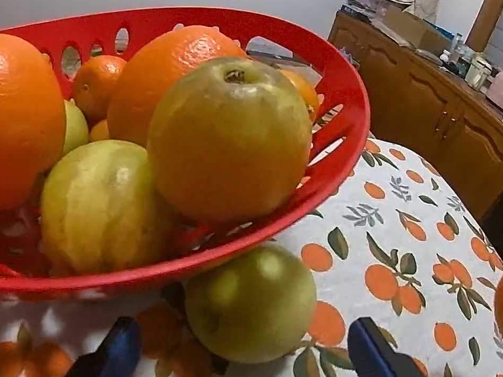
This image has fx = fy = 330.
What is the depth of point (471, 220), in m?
0.271
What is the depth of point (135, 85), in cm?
13.6
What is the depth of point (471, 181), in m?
1.055
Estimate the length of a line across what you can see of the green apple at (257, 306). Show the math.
Actual size ≈ 5.0 cm
Opposite edges: (196, 336), (313, 280)
Apparent size = √((313 - 196)² + (336 - 280)²) = 130 px
